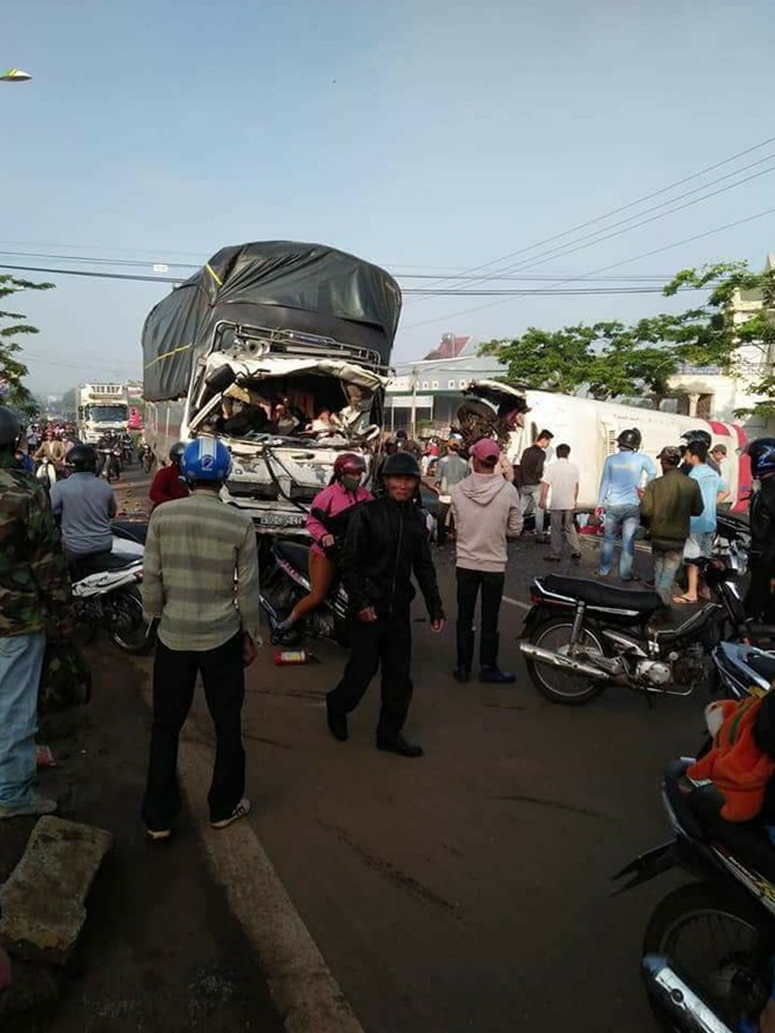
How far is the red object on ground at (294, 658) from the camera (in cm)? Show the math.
Edge pixels: (273, 658), (314, 657)
Real size ≈ 32.8 cm
Size in the image = √((314 − 273)² + (658 − 657)²) = 41 px
Focal length ≈ 720 px
Distance from the camera = focal length × real size / size in the image = 720 × 32.8 / 41 = 576.0 cm
